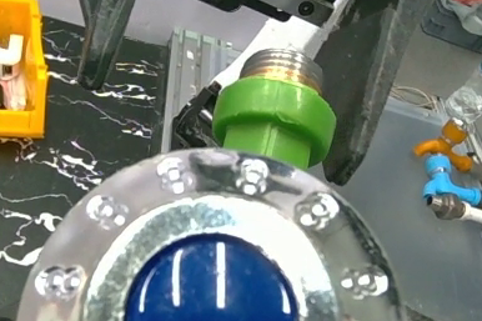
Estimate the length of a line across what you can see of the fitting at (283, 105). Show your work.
True span: about 2.6 cm
Edges: (222, 88), (335, 120)
Span in pixels = sqrt((335 - 222)^2 + (120 - 88)^2) = 117 px
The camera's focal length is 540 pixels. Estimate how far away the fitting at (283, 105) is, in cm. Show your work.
Depth = focal length * true span / span in pixels = 540 * 2.6 / 117 = 12.0 cm
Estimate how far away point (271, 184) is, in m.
0.092
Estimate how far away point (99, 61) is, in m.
0.128
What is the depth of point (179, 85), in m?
0.763
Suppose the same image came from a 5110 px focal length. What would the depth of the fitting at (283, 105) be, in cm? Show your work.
Depth = focal length * true span / span in pixels = 5110 * 2.6 / 117 = 113.6 cm
